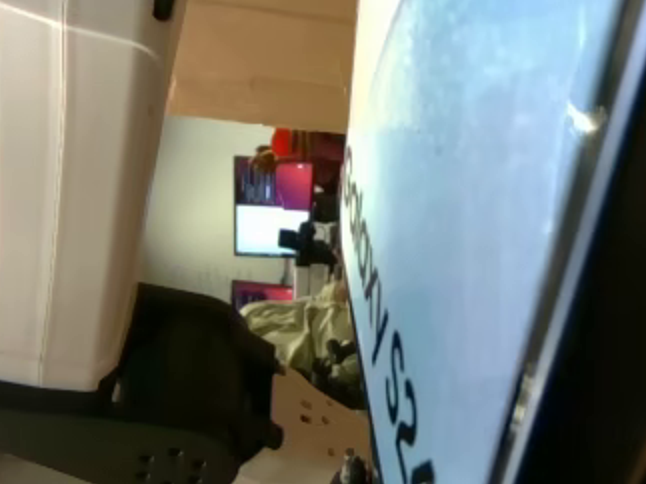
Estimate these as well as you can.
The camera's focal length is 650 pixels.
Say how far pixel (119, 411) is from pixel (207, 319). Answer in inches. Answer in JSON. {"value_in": 2.5}
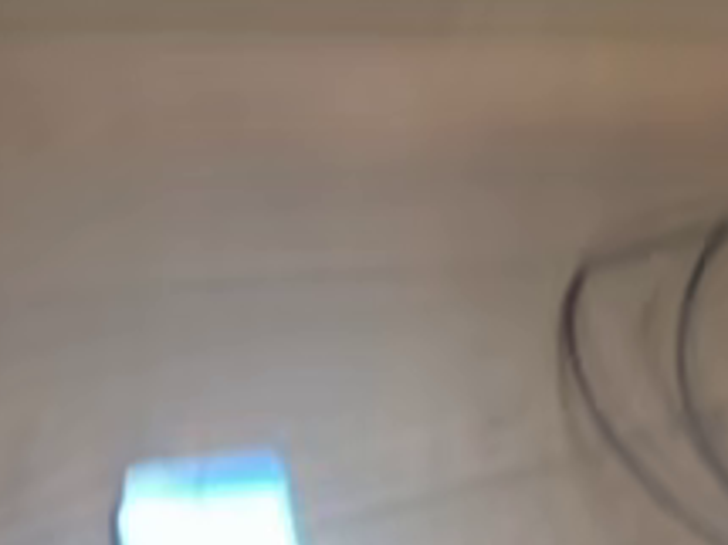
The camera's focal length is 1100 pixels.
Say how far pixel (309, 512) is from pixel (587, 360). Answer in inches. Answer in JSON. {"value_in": 6.8}
